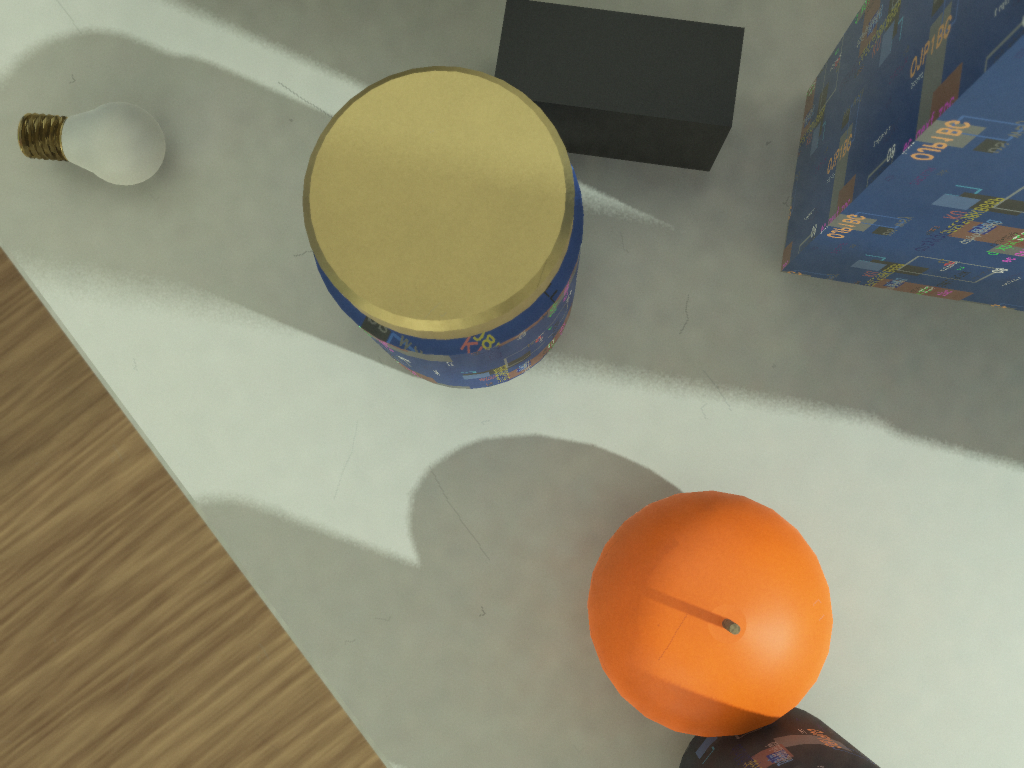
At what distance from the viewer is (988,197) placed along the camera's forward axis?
0.726 ft

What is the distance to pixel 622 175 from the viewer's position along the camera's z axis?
1.043 ft

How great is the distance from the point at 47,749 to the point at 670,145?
41.96 inches

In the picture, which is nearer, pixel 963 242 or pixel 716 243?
pixel 963 242

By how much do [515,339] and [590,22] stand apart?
0.10 m

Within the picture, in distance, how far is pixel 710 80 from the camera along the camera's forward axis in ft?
0.92

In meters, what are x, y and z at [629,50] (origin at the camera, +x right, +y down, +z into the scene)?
(0.033, -0.093, 0.283)

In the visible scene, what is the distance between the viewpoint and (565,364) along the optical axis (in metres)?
0.31

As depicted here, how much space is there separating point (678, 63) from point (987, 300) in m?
0.12

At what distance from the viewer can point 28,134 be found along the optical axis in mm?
307

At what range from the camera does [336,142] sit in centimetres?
22.1

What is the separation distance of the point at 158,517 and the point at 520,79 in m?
0.95

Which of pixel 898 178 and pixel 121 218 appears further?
pixel 121 218

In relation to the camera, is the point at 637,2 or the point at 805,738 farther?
the point at 637,2

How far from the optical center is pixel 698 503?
26.3 cm

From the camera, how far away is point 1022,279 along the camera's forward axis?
276 millimetres

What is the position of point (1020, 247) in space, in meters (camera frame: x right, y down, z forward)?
(0.125, -0.034, 0.250)
